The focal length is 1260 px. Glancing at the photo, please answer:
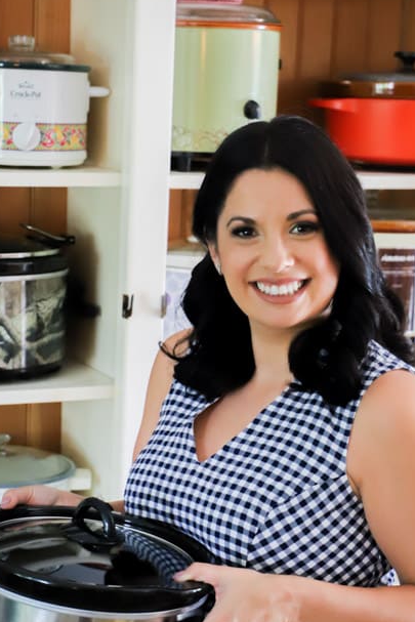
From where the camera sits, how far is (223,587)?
1.07m

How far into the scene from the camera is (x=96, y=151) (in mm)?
1832

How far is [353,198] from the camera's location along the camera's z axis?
1.21 meters

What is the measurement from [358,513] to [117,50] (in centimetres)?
82

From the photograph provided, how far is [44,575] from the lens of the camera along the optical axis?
108 centimetres

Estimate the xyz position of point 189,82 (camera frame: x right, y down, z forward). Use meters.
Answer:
(-0.03, -0.33, 1.81)

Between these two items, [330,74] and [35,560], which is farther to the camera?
[330,74]

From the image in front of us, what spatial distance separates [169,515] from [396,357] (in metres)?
0.28

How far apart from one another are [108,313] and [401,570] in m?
0.77

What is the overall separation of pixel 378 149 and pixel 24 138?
564 mm

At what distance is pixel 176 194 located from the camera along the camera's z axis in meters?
2.05

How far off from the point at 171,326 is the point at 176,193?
32 cm

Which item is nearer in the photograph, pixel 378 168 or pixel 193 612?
pixel 193 612

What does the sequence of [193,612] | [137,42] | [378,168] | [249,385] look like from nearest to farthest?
1. [193,612]
2. [249,385]
3. [137,42]
4. [378,168]

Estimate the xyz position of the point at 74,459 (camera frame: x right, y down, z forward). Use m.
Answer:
(-0.21, 0.23, 1.97)

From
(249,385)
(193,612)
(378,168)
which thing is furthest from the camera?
(378,168)

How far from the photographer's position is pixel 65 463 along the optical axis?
1870 millimetres

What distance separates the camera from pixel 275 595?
3.53 ft

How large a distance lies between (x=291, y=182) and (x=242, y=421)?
0.26 metres

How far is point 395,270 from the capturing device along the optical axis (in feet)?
6.44

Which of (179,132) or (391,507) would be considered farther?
(179,132)

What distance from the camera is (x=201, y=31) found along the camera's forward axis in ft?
5.85

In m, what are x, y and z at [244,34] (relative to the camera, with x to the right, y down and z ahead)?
(0.05, -0.39, 1.79)
